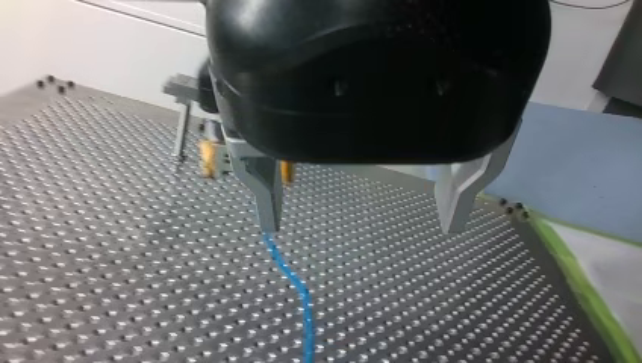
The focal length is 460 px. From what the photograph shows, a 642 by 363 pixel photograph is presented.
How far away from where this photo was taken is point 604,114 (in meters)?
1.189

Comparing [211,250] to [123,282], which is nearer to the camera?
[123,282]

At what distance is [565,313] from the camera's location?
55.6 cm

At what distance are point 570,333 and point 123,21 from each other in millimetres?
1121

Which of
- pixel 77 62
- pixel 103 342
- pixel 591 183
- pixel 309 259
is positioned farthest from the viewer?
pixel 77 62

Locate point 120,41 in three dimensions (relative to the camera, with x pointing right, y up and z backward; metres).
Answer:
(-0.501, 0.368, -1.133)

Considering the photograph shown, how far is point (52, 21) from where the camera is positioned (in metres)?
1.105

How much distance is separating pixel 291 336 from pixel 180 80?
312 millimetres

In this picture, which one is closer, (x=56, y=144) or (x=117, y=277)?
(x=117, y=277)

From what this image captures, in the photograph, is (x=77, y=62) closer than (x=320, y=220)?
No

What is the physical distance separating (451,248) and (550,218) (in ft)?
1.064

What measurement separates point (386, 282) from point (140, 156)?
0.347 m

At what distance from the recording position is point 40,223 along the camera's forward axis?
429 mm

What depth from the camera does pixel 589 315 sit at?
56.9 centimetres

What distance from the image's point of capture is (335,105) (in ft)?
0.270

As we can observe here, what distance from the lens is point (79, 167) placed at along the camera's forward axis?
52.9cm

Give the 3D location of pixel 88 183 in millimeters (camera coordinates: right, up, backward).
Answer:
(-258, 9, -505)

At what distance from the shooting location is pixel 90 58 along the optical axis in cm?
114.6

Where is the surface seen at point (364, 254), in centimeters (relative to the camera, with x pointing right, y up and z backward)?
(4.6, -7.4, -53.9)

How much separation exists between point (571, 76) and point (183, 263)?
3.857 feet

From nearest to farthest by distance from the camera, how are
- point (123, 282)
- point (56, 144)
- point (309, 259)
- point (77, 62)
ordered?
point (123, 282)
point (309, 259)
point (56, 144)
point (77, 62)

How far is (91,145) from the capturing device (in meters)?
0.577

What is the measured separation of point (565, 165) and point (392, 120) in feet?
3.427
